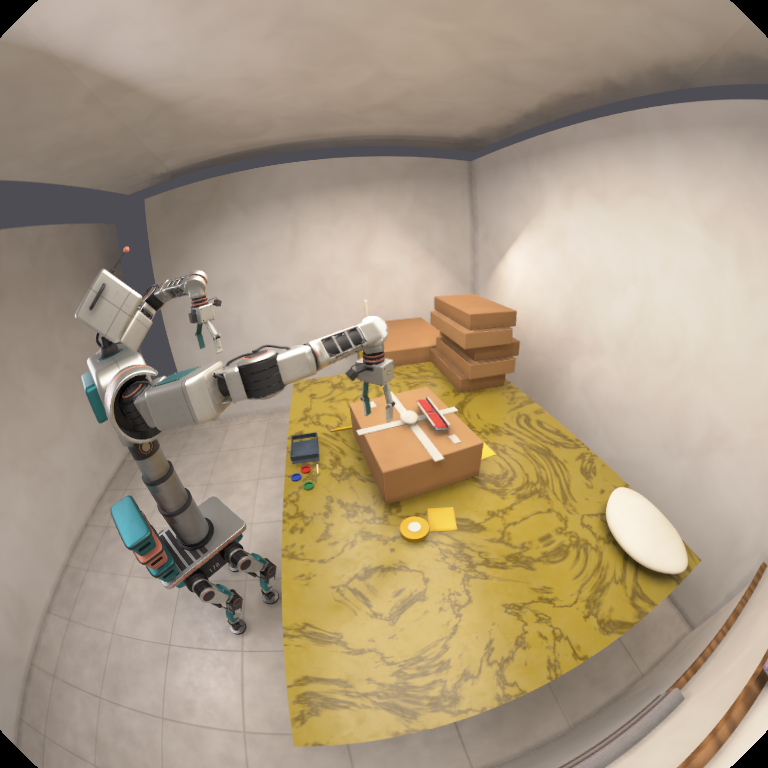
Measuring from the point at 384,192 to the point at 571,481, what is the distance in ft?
8.678

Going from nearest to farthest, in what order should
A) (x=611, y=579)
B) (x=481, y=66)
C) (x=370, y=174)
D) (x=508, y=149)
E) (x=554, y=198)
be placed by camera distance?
(x=611, y=579) < (x=481, y=66) < (x=554, y=198) < (x=508, y=149) < (x=370, y=174)

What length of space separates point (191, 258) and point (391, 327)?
6.417 ft

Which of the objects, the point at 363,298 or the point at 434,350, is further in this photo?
the point at 363,298

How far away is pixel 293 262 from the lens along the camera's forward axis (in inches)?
100.84

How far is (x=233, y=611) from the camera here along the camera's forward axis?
105.7 cm

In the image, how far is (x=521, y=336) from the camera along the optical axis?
2372 mm

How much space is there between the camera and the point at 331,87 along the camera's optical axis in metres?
1.227

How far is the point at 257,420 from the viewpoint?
117.85 inches

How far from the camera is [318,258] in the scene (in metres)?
2.596

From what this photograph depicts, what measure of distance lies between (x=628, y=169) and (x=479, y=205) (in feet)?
5.590

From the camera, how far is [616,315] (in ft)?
4.504

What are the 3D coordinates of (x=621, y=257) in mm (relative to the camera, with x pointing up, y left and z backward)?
(679, -1275, -1235)

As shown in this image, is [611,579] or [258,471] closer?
[611,579]

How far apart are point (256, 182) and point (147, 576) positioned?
10.267ft

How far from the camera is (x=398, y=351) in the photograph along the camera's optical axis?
2082mm

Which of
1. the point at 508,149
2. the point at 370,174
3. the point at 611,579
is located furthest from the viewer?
the point at 370,174

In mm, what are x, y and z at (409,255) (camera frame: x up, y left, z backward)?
(1207, -239, -2753)

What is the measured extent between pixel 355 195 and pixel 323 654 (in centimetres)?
298.9

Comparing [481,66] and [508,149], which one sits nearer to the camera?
[481,66]

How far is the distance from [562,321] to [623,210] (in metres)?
0.883

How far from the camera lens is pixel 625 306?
4.246 ft

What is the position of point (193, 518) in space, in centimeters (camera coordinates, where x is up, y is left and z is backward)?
(-54.1, 76.6, -101.0)
